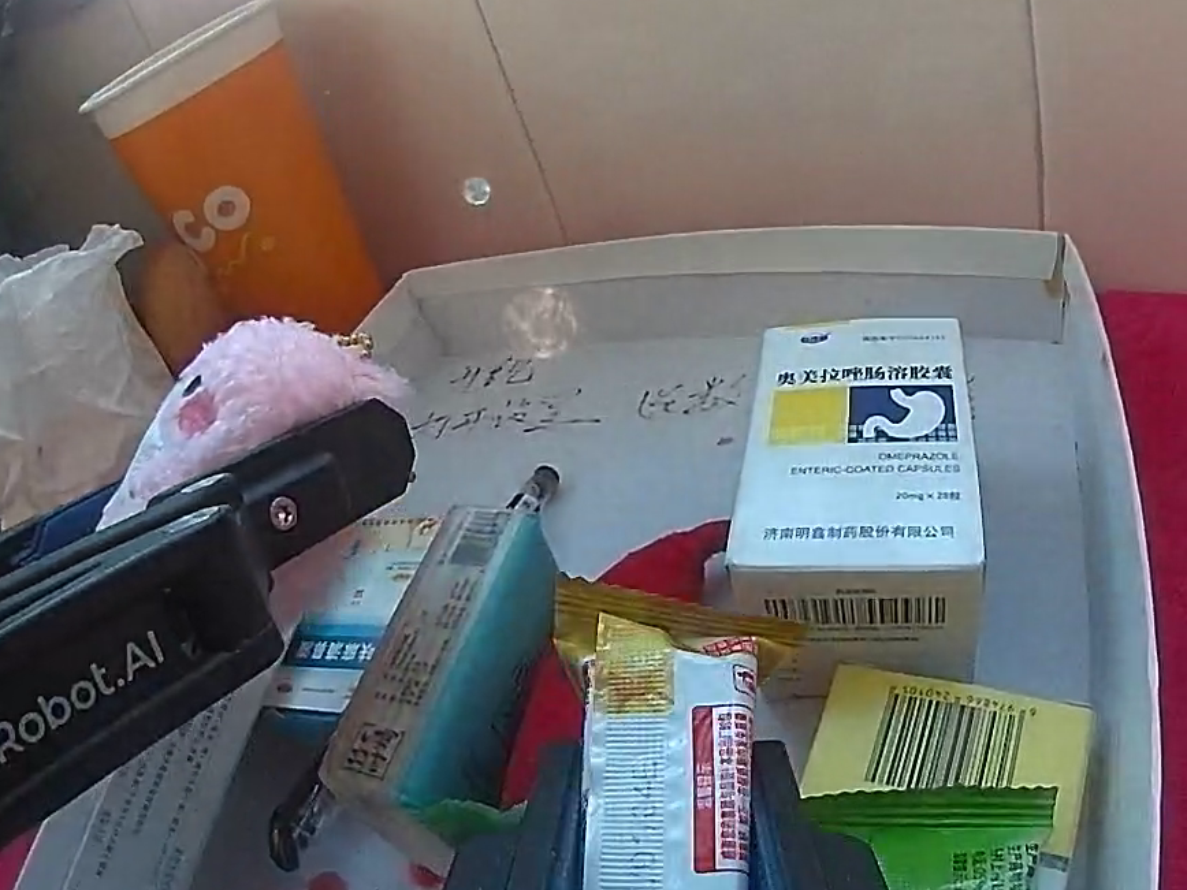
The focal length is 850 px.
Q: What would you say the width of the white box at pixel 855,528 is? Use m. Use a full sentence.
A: The estimated width of the white box at pixel 855,528 is 0.050 m.
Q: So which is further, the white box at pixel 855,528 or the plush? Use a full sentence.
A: Between the plush and the white box at pixel 855,528, the one that lies farther from the camera is the white box.
